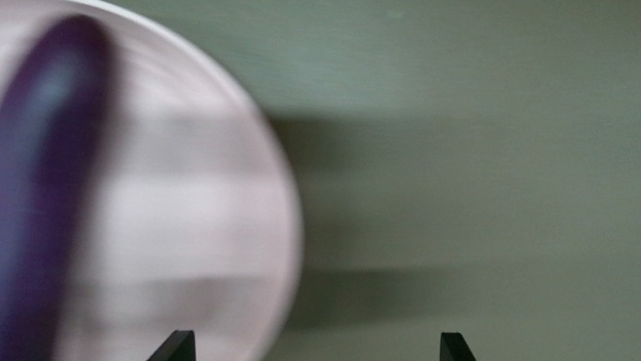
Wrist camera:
lateral delta fingertips to the purple eggplant near (44, 191)
[inches]
4.5 inches left.
vertical offset of the purple eggplant near (44, 191) from the tool axis in the tool frame? [inches]
2.3 inches up.
How far must the end effector move forward until its tips are level with the purple eggplant near (44, 191)? [inches]
0.5 inches.
